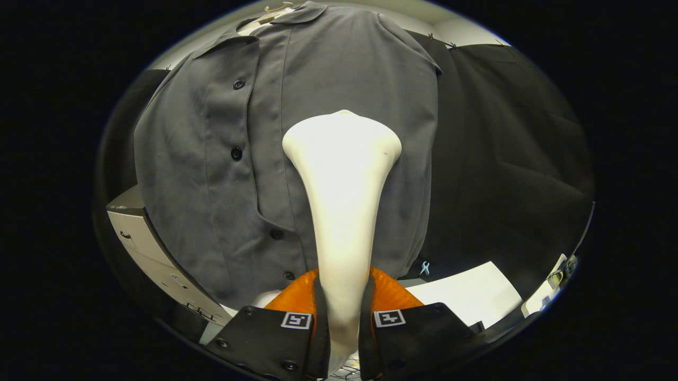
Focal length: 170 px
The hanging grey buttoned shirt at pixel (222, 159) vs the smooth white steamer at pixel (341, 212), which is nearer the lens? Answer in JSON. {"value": "smooth white steamer"}
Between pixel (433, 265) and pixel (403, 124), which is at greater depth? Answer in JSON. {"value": "pixel (433, 265)"}
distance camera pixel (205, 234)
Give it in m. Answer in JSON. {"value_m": 0.175}
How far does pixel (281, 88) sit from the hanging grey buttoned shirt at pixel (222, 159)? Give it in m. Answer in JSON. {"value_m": 0.110}
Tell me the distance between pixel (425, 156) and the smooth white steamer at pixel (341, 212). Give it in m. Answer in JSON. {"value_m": 0.105}
